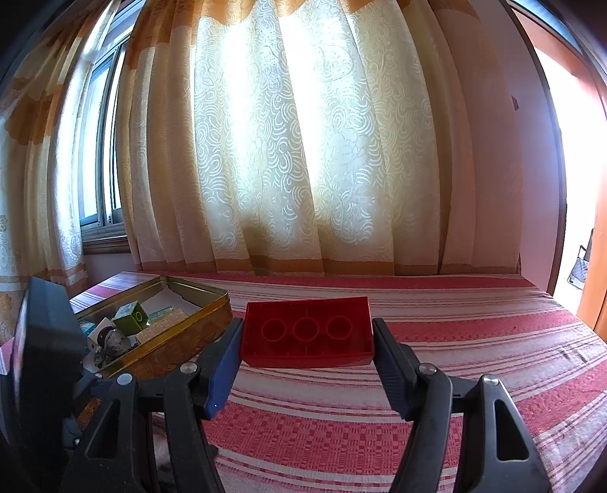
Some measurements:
Please report the distance between the lens and point 233,103. Use mm.
424 mm
Need the closer of point 252,349 and point 188,134 to the camera.
Point 252,349
Determine whether point 463,330 or point 137,256 is closer to the camera.
Point 463,330
What's the depth to point 309,161 in mm?
441 mm
Quick sanity check: point 260,88 more than 200 mm out from the camera? Answer yes or no.
Yes
